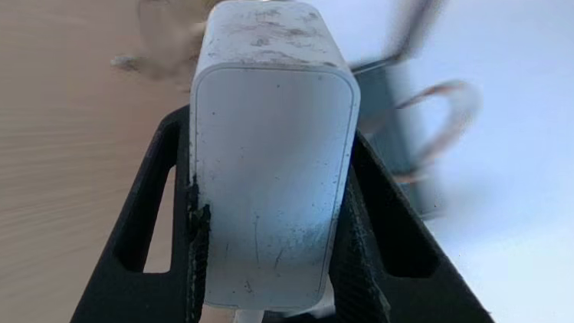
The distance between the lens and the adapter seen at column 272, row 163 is 92 mm.
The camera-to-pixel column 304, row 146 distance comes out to 91 mm.
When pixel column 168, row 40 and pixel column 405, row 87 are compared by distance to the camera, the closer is pixel column 168, row 40.
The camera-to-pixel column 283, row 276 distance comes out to 105 mm.
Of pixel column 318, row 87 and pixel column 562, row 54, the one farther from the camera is pixel column 562, row 54.
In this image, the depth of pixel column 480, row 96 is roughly 940 mm.
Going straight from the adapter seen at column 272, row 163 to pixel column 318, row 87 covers 16 mm.
